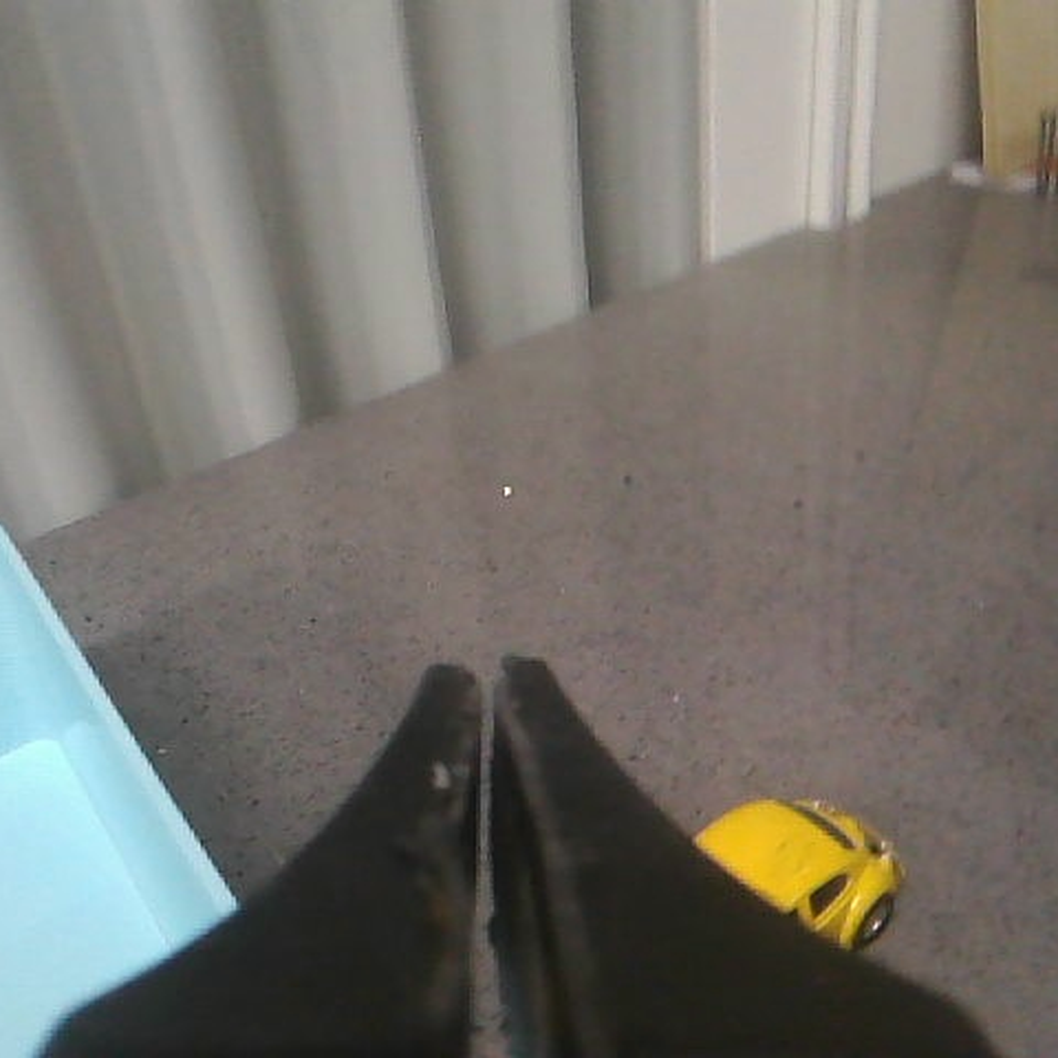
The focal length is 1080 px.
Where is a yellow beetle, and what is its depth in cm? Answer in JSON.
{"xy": [816, 860], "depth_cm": 31.4}
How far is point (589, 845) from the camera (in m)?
0.076
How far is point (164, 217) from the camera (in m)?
0.603
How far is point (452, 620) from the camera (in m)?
0.490
